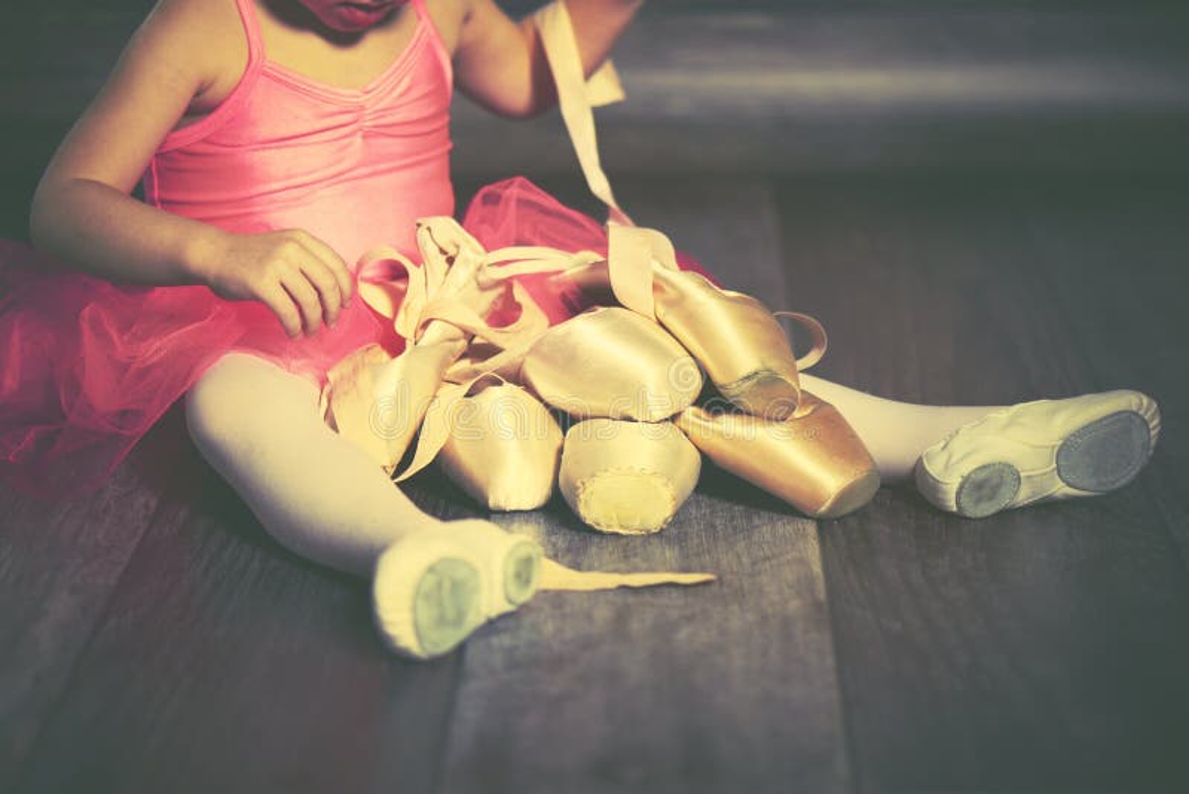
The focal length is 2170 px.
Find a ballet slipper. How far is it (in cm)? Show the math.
Position in the image: (708, 324)
Edge pixels: (598, 262), (800, 387)
Size in the image = sqrt((800 - 598)^2 + (387 - 262)^2) = 238 px
Actual size: about 16.0 cm
Depth = focal length * actual size / size in the image = 2170 * 16.0 / 238 = 145.9 cm
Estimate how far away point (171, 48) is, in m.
1.51
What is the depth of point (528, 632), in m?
1.37
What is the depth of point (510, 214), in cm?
168.5
